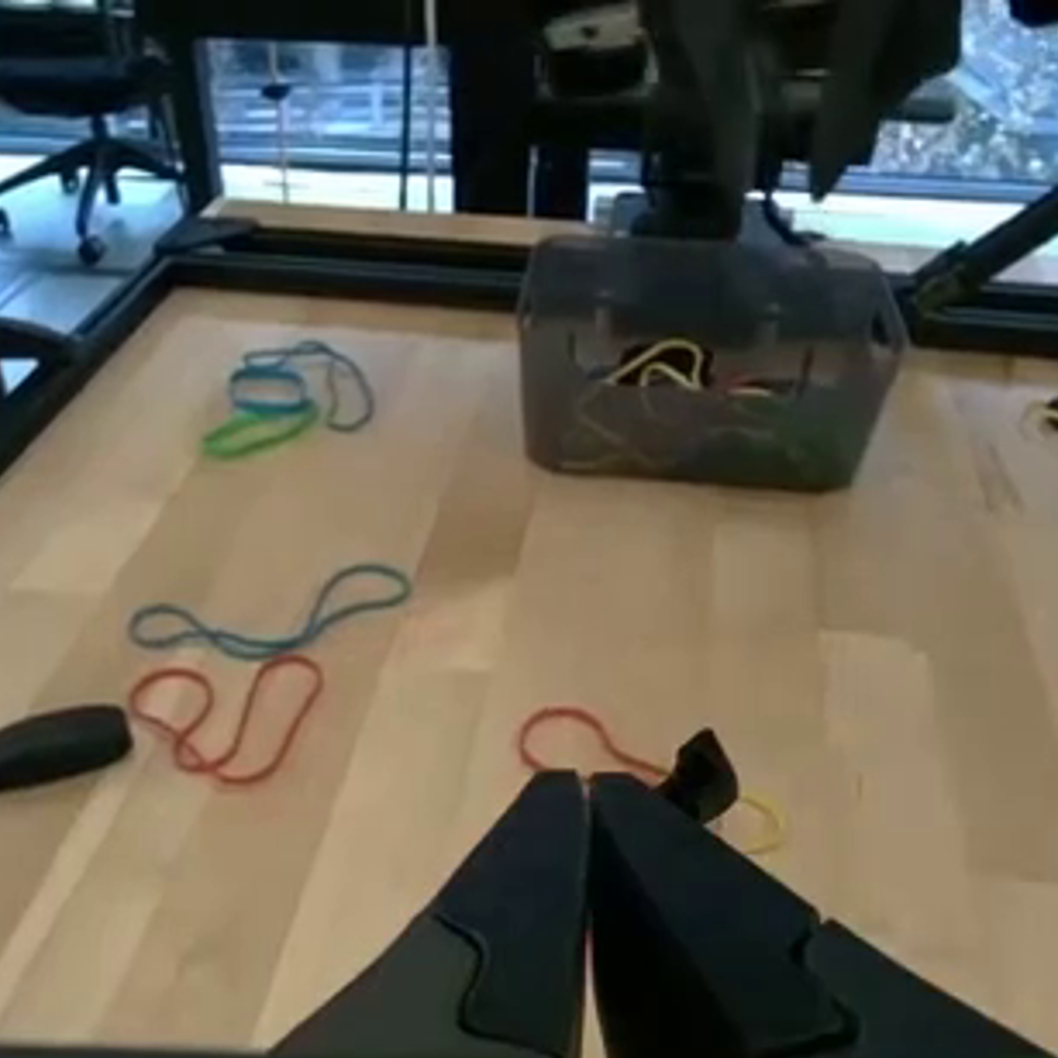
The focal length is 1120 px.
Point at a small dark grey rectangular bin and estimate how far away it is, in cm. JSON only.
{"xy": [739, 408], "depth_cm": 56.4}
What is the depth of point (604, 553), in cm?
54.9
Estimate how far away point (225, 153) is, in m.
2.815
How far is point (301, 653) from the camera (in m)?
0.493
